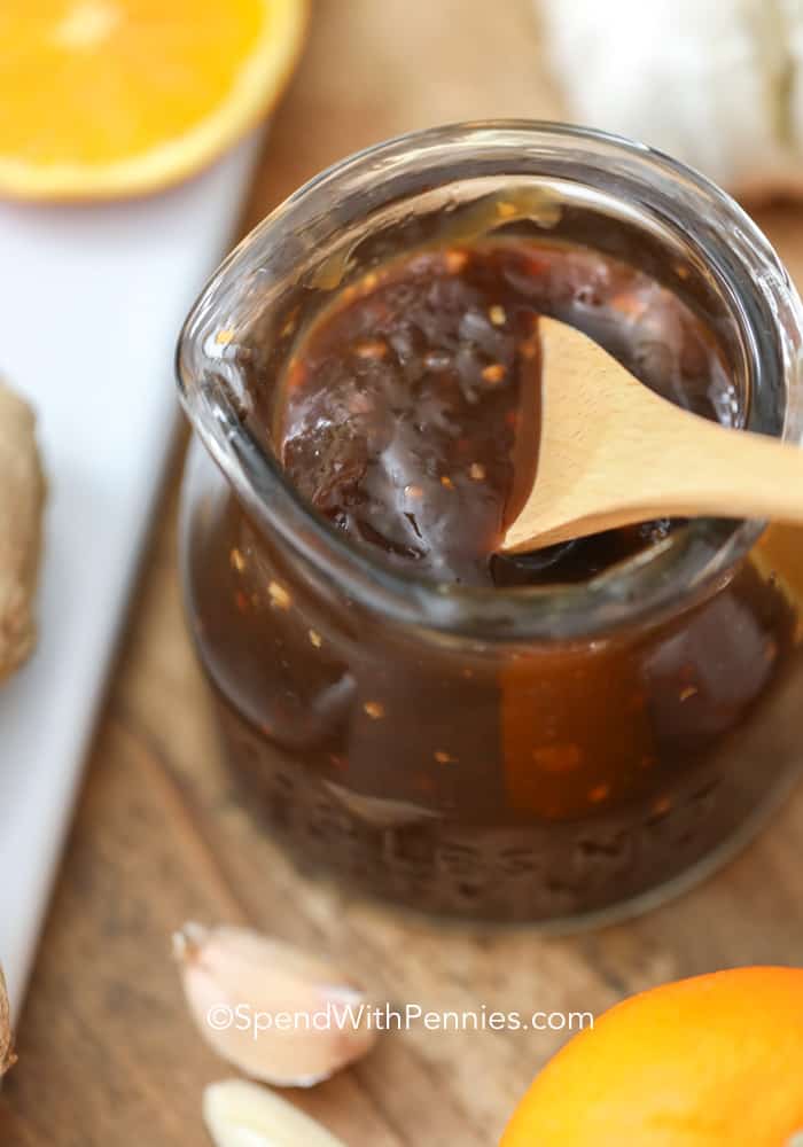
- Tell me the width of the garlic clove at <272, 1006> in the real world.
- 1.7 cm
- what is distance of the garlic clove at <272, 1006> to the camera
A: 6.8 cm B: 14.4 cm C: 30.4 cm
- C
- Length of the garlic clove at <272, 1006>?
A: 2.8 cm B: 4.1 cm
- A
